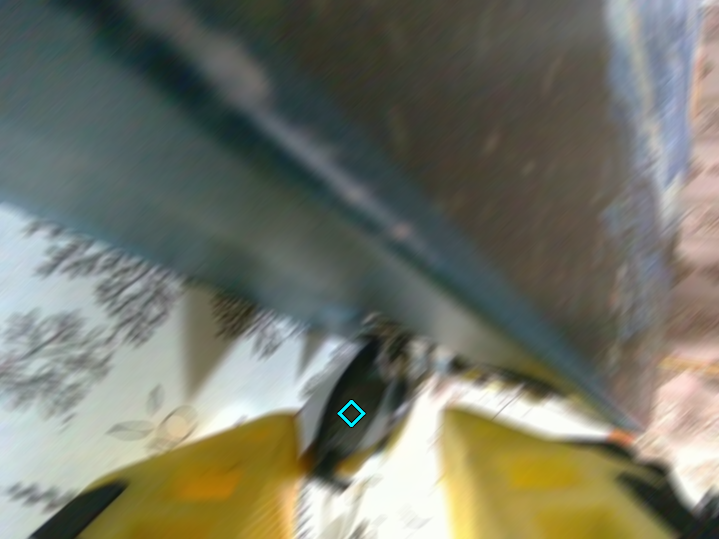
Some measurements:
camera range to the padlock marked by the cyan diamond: 4 in
